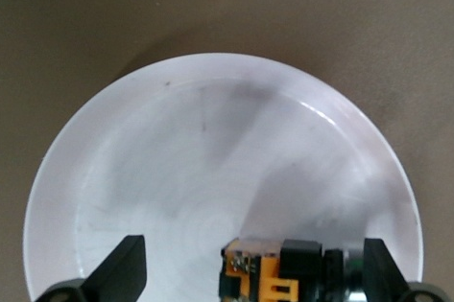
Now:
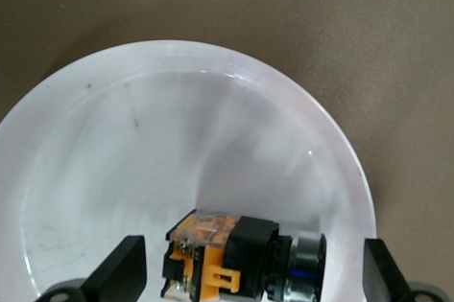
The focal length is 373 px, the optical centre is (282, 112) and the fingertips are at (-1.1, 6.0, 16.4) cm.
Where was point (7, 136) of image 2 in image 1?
[85, 118]
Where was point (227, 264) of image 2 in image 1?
[284, 274]
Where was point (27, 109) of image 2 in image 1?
[109, 96]
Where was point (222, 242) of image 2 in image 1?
[276, 252]
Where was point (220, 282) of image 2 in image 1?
[278, 294]
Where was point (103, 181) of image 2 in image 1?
[161, 176]
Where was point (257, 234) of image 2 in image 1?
[307, 246]
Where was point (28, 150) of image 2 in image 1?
[100, 133]
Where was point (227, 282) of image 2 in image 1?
[285, 293]
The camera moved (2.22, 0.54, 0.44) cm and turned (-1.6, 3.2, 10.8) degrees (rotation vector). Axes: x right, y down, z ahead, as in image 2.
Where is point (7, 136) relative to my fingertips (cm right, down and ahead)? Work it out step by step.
Match in image 1: (85, 118)
Lens distortion: small
With the camera's turn undone = (85, 118) rotated by (1.6, -3.2, -10.8) degrees = (62, 148)
Parallax in x = 62 - 7 = 55 px
Pixels from centre = 62 - 282 = -220 px
Depth = (focal length * move right - pixels from centre * move ahead) / parallax = (373 * 2.22 - (-220) * 0.44) / 55 = (828.06 - (-96.8)) / 55 = 924.86 / 55 = 16.8 cm
Right of the camera: about -12.6 cm
Down from the camera: about 1.1 cm
From the fingertips = (right, down, depth) - fingertips = (-12.6, 1.1, 16.8) - (-1.1, 6.0, 16.4) = (-11.5, -4.9, 0.4) cm
If I closed now, would that point be between the fingertips? no
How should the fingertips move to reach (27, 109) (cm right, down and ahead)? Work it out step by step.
Match in image 1: (109, 96)
Lens distortion: small
With the camera's turn undone = (109, 96) rotated by (1.6, -3.2, -10.8) degrees = (82, 121)
Parallax in x = 82 - 27 = 55 px
Pixels from centre = 82 - 282 = -200 px
Depth = (focal length * move right - pixels from centre * move ahead) / parallax = (373 * 2.22 - (-200) * 0.44) / 55 = (828.06 - (-88)) / 55 = 916.06 / 55 = 16.7 cm
Right of the camera: about -11.6 cm
Down from the camera: about -0.1 cm
From the fingertips = (right, down, depth) - fingertips = (-11.6, -0.1, 16.7) - (-1.1, 6.0, 16.4) = (-10.5, -6.1, 0.3) cm
If I closed now, would that point be between the fingertips? no
